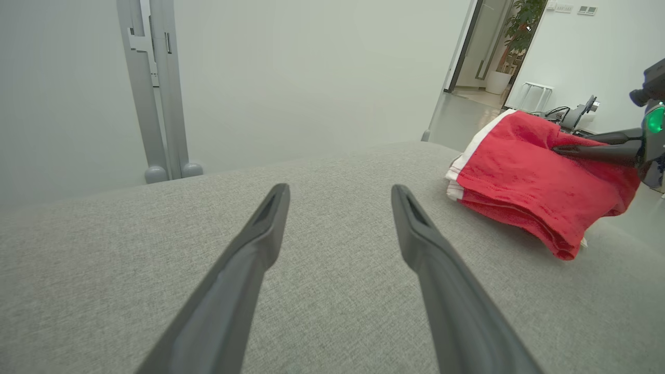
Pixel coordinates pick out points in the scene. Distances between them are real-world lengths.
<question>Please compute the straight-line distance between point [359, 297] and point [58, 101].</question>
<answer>around 56.3 centimetres</answer>
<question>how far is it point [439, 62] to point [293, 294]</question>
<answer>around 102.1 centimetres</answer>
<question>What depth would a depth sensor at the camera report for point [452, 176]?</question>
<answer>around 32.3 centimetres</answer>
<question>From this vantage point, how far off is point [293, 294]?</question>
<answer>around 17.4 centimetres</answer>
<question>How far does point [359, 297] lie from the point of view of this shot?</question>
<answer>around 18.0 centimetres</answer>
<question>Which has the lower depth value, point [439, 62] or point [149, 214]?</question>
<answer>point [149, 214]</answer>
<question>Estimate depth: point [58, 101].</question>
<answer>around 39.5 centimetres</answer>
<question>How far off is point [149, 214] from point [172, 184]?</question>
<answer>around 6.4 centimetres</answer>
